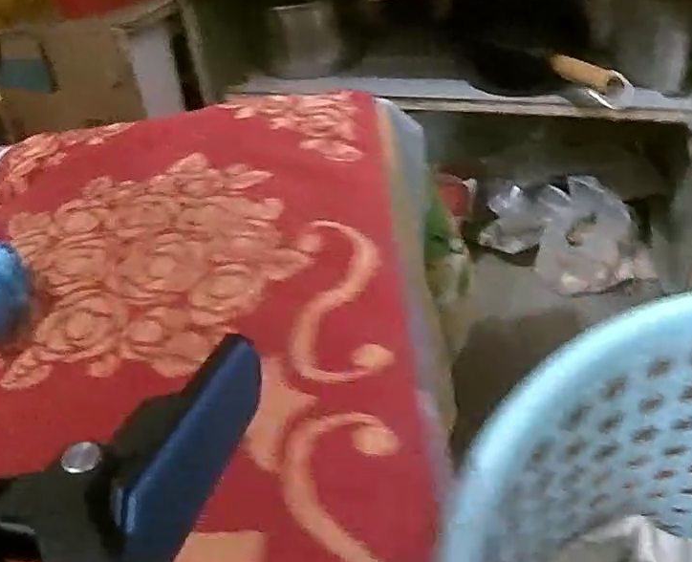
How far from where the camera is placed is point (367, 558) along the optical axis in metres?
0.182

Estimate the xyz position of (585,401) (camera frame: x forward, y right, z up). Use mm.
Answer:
(214, 90, -50)

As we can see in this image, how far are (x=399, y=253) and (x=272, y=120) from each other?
7.10 inches

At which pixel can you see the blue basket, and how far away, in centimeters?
[512, 456], 18.5 centimeters

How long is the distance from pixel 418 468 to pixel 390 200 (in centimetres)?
18.5

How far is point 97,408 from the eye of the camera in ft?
0.831

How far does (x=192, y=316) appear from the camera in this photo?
290 mm

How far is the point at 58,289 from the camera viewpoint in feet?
1.064

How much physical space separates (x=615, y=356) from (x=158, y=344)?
206mm

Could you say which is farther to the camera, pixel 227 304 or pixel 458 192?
pixel 458 192

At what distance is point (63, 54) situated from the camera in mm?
729

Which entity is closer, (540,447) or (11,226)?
(540,447)

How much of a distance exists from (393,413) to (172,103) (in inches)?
27.22

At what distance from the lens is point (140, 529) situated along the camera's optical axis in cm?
7.7

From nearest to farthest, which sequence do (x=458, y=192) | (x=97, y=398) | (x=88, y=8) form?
(x=97, y=398) < (x=88, y=8) < (x=458, y=192)

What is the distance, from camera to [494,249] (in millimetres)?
984

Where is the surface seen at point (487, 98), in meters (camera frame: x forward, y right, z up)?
(0.723, 0.182, 0.236)

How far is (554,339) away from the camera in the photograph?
85.9 cm
